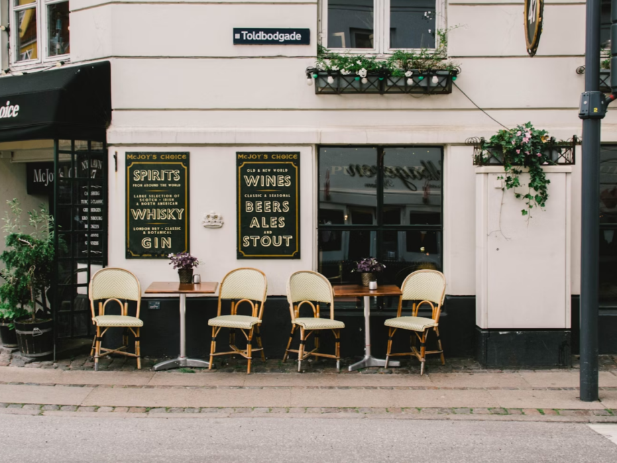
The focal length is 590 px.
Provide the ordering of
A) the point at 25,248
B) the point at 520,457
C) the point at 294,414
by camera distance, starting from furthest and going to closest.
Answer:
the point at 25,248
the point at 294,414
the point at 520,457

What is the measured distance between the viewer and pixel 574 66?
24.6 feet

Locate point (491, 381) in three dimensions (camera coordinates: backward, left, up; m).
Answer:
(-6.54, -2.03, -1.66)

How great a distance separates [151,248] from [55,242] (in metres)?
1.17

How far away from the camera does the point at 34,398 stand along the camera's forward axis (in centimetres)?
589

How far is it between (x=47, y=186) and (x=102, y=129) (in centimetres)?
224

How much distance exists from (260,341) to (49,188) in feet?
14.4

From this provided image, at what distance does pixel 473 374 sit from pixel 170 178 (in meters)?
4.40

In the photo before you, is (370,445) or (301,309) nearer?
(370,445)

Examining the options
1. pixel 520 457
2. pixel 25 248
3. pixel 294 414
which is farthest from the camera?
pixel 25 248

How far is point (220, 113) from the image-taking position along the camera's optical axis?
7509 mm

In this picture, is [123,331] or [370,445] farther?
[123,331]

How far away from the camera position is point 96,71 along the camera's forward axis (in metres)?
7.34

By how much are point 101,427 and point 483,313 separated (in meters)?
4.42

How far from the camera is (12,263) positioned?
23.3 feet

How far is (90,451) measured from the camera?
4.53 meters

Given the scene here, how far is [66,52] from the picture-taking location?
8.26m

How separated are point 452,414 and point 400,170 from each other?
3.27 metres

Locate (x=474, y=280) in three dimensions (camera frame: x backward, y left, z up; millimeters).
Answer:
(-7497, -2110, -627)

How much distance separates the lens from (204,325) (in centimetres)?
748

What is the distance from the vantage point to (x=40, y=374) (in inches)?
265

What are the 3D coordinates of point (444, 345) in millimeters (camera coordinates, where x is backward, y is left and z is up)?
(-7475, -1731, -1450)

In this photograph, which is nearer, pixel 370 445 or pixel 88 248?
pixel 370 445
